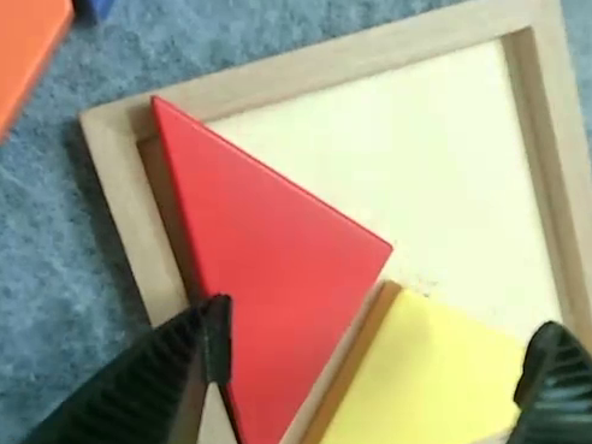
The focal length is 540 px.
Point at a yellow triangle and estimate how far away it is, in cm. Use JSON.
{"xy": [430, 390], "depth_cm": 14.0}
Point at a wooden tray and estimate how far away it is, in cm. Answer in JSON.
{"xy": [443, 110], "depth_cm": 13.9}
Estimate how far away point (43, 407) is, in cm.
13.0
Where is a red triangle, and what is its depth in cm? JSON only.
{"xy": [296, 264], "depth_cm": 12.4}
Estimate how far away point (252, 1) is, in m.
0.130
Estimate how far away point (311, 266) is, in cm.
12.5
